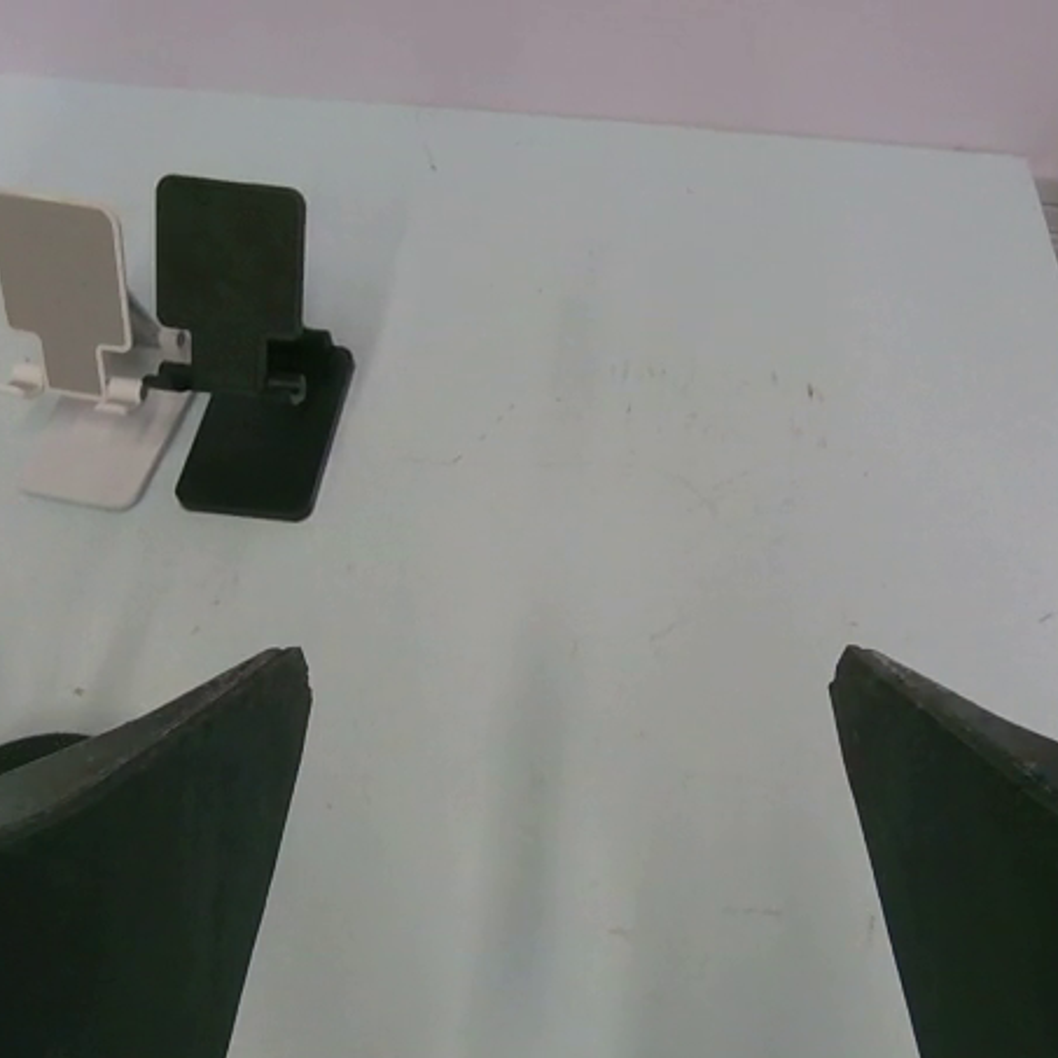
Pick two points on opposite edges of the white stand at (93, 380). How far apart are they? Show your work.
Real size ~ 14.4 cm
Edges: (81, 205), (102, 508)
Apparent size = sqrt((102 - 81)**2 + (508 - 205)**2) = 304 px
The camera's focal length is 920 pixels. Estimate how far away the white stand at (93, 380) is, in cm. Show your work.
Depth = focal length * real size / apparent size = 920 * 14.4 / 304 = 43.6 cm
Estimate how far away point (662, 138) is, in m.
0.622
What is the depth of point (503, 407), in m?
0.501
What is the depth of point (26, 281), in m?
0.419
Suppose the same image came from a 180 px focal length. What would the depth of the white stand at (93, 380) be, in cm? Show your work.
Depth = focal length * real size / apparent size = 180 * 14.4 / 304 = 8.5 cm
